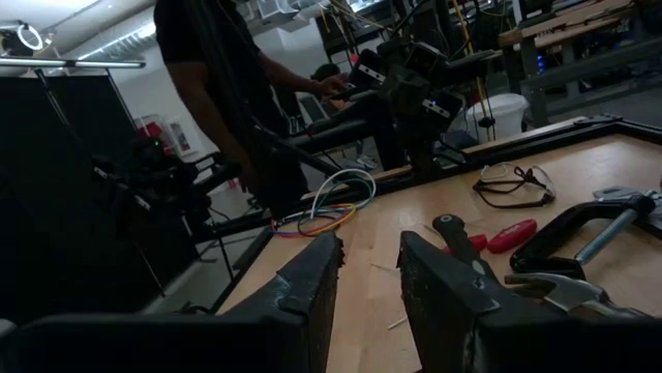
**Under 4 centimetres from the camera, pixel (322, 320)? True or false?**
false

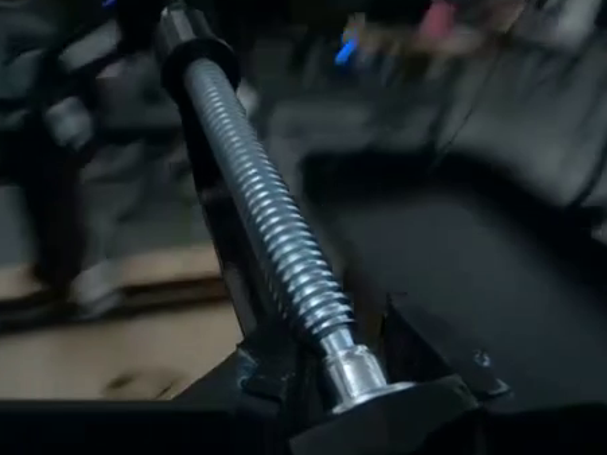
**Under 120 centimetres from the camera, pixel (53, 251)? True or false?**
true

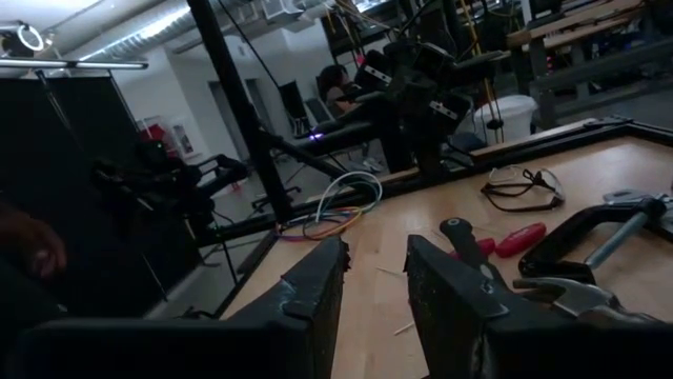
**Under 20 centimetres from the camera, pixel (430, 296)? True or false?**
true

